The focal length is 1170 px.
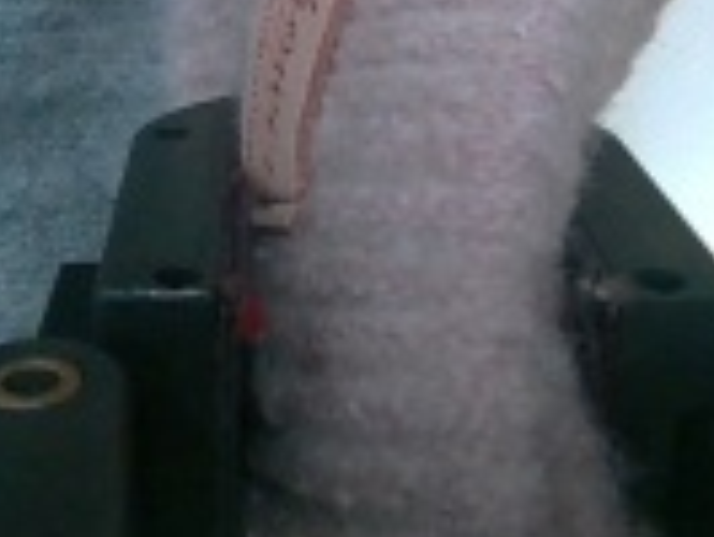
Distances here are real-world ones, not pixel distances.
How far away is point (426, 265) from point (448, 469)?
0.047 ft

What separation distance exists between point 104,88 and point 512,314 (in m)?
0.060

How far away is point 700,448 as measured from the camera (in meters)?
0.081

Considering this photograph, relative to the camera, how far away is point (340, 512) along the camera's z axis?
8.5 cm

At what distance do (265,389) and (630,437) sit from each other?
0.086 feet

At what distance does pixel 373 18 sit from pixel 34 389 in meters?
0.041

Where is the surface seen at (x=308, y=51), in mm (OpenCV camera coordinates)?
(-4, -18, 93)

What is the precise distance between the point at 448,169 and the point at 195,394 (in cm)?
2.6

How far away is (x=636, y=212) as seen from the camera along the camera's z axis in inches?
3.46

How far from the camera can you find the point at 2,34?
117 mm

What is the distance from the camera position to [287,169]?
9.2cm

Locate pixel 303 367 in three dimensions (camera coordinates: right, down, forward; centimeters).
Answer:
(-0.4, 0.7, 8.8)

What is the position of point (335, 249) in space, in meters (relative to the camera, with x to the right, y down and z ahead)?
(-0.002, -0.002, 0.089)

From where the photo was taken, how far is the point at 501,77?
0.087m

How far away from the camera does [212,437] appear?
0.076m

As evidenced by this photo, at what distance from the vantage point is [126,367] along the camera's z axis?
0.075m

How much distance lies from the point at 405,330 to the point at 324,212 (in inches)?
0.47

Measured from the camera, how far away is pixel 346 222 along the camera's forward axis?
89mm
